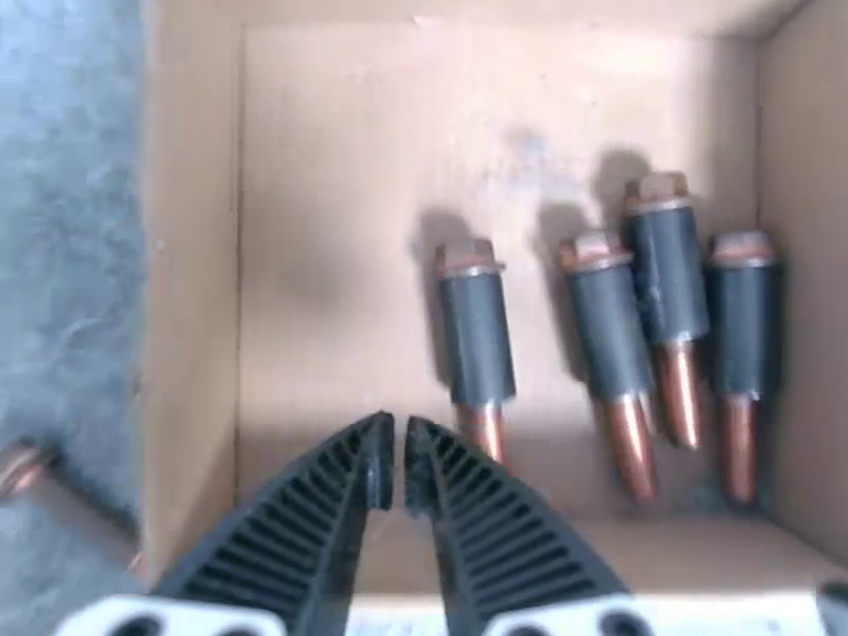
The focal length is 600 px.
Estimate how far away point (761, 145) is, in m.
0.172
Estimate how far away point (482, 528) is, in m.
0.092
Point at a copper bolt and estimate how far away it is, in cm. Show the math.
Location: (626, 416)
Opposite edges: (621, 398), (644, 501)
Span in pixels = sqrt((644 - 621)**2 + (501 - 398)**2) = 106 px
Physical span ~ 3.0 cm
Depth = focal length * physical span / span in pixels = 600 * 3.0 / 106 = 17.0 cm
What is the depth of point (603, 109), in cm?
17.2
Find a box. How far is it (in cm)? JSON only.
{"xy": [331, 135], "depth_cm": 17.2}
